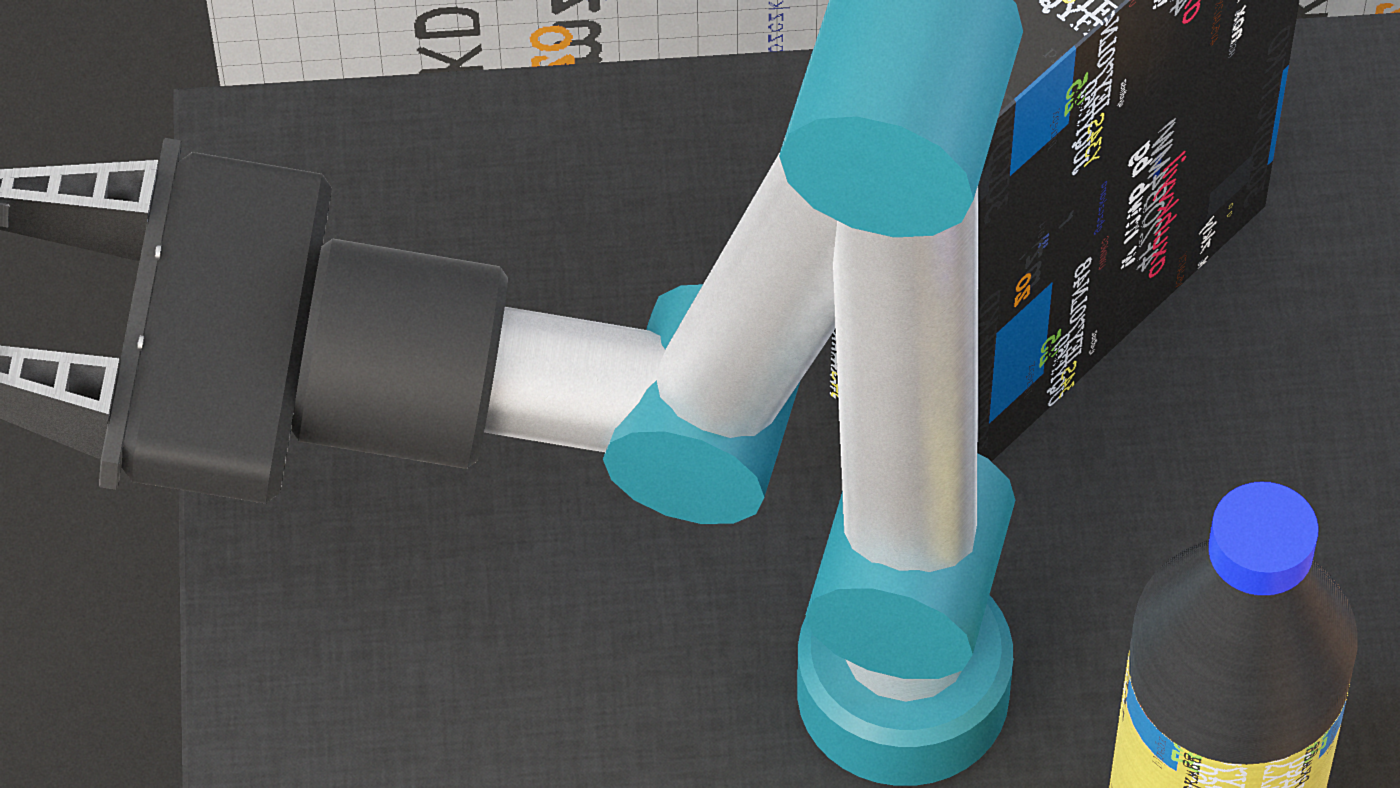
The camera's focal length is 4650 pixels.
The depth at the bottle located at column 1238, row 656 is 4.4 ft.
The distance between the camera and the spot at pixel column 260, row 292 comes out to 4.9 ft.
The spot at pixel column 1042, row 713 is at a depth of 5.0 ft.
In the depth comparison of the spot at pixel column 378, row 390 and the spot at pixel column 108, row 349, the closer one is the spot at pixel column 378, row 390.
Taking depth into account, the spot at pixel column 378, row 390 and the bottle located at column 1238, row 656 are 1.0 ft apart.
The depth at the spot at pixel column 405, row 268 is 4.8 ft.
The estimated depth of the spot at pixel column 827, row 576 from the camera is 4.7 ft.
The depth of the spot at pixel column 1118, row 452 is 5.2 ft.
